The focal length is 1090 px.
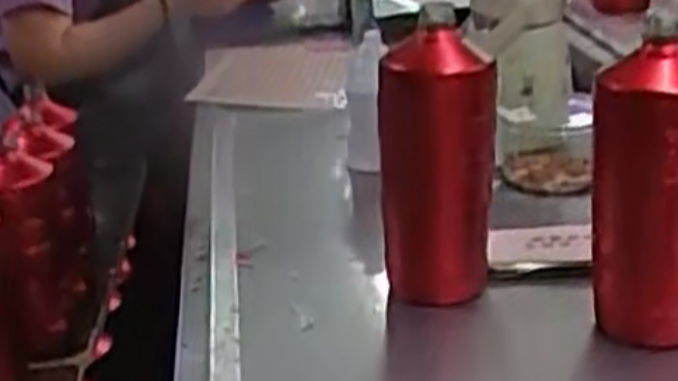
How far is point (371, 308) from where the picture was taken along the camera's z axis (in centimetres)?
83.3

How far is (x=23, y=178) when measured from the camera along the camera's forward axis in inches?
37.85

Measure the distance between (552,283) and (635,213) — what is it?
6.01 inches

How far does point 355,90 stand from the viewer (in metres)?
1.269

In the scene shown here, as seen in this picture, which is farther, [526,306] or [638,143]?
[526,306]

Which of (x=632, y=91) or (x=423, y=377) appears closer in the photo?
(x=632, y=91)

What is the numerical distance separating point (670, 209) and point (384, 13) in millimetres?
956

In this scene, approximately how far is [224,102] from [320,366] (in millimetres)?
640

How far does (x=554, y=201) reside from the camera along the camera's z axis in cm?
106.8

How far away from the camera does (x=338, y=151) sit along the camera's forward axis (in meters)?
1.147

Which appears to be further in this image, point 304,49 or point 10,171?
point 304,49

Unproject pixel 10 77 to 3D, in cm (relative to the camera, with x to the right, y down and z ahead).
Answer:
(-46.7, -16.1, 151.9)

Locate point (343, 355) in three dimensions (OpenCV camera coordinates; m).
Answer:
(0.003, 0.123, 0.813)

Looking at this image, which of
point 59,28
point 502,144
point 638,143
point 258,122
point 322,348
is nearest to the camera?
point 638,143

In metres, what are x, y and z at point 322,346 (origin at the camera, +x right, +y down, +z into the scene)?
(-0.012, 0.115, 0.805)

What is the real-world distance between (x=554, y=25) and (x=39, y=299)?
646 mm

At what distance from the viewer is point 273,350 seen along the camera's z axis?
2.711 feet

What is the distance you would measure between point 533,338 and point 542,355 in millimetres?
18

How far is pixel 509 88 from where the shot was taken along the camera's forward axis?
1263 millimetres

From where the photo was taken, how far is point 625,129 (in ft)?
2.375

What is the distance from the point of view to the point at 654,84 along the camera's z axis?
28.98 inches

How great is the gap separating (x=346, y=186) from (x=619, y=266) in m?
0.459

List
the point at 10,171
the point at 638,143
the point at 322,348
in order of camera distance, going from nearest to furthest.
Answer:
1. the point at 638,143
2. the point at 322,348
3. the point at 10,171
